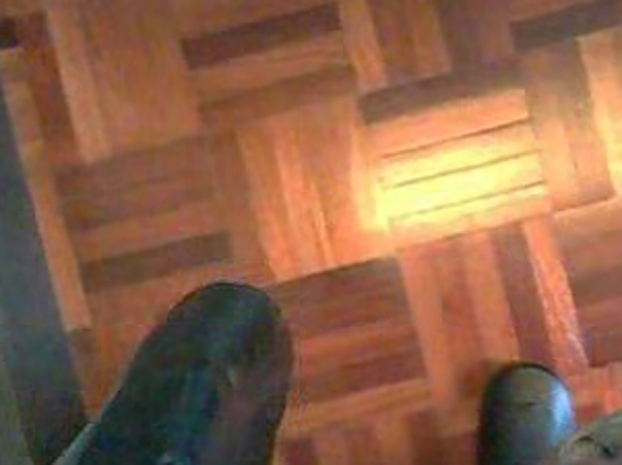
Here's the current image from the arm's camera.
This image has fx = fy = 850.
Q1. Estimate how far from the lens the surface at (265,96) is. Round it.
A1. 27 in

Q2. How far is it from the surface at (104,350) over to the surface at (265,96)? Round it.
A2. 10 in

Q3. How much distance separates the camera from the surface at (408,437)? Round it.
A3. 26 in

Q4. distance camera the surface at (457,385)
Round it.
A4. 25 in

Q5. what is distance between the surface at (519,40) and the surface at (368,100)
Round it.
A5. 5 in

